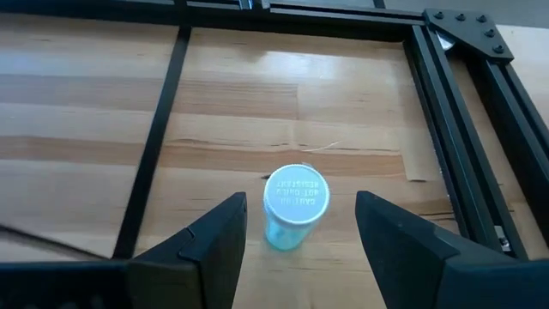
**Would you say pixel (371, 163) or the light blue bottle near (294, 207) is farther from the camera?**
Comparing the light blue bottle near (294, 207) and pixel (371, 163), the more distant object is pixel (371, 163).

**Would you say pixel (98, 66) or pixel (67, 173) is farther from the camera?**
Comparing pixel (67, 173) and pixel (98, 66), the more distant object is pixel (98, 66).

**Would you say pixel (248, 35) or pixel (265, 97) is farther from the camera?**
Comparing pixel (265, 97) and pixel (248, 35), the more distant object is pixel (248, 35).

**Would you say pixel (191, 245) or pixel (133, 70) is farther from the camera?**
Comparing pixel (133, 70) and pixel (191, 245), the more distant object is pixel (133, 70).

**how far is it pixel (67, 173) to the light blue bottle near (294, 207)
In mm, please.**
The segment joining pixel (67, 173) and the light blue bottle near (294, 207) has a length of 155 mm.

